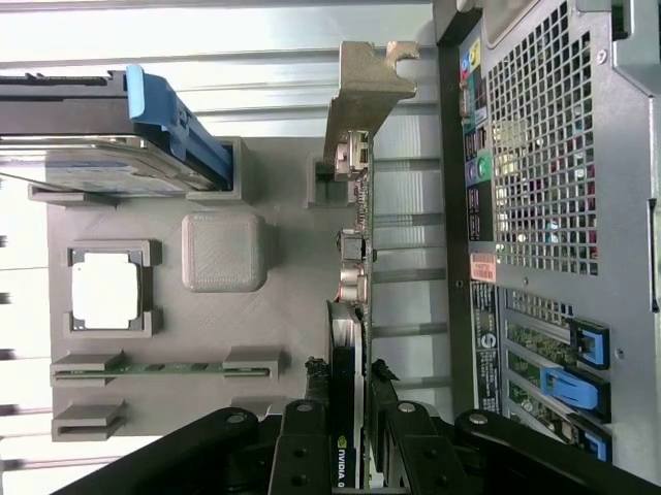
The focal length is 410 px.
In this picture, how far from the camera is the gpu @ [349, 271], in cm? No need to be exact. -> 15
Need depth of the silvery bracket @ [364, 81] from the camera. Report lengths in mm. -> 113
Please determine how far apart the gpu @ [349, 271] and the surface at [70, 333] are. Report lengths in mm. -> 221
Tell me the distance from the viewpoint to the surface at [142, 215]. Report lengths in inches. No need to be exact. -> 11
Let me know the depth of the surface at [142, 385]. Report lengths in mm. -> 285
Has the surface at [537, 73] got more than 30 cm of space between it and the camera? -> Nope
